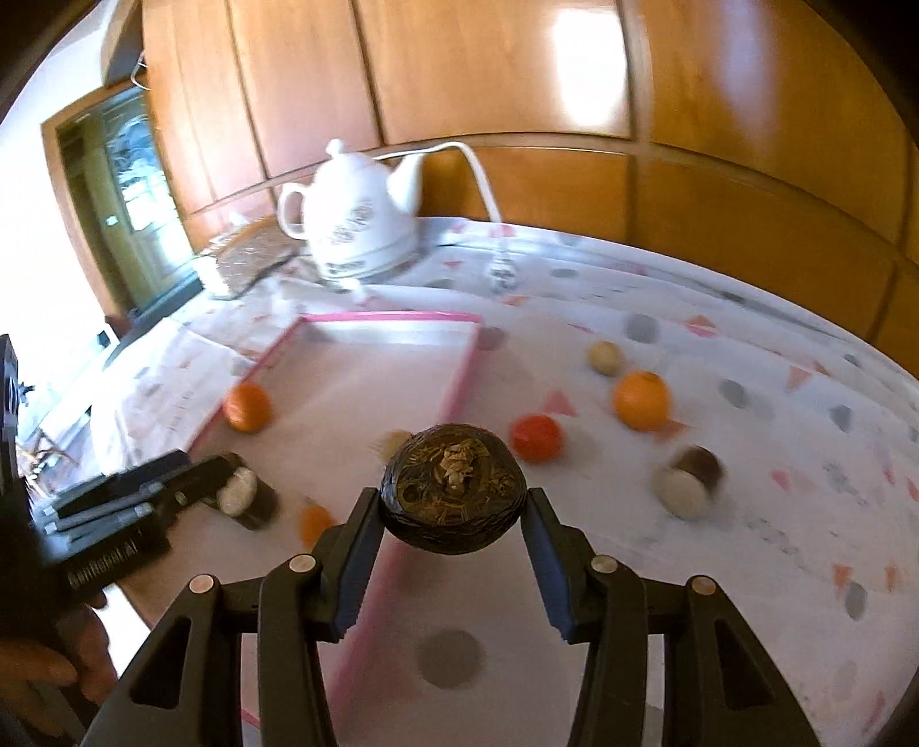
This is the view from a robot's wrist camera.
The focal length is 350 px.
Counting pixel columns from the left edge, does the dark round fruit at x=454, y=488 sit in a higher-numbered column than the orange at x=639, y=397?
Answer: no
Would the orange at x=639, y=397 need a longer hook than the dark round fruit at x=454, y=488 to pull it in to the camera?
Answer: yes
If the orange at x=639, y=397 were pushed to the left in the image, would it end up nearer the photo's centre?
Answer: yes
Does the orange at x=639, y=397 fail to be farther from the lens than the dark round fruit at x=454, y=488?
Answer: no
